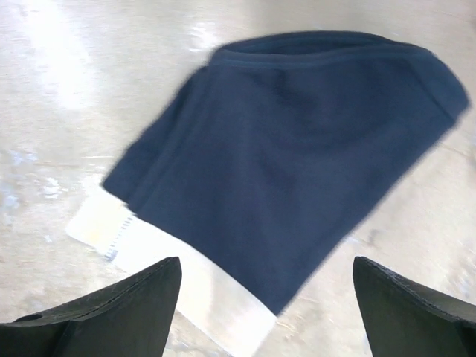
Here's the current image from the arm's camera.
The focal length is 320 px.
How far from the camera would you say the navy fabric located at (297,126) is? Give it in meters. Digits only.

0.212

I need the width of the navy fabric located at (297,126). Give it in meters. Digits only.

0.192

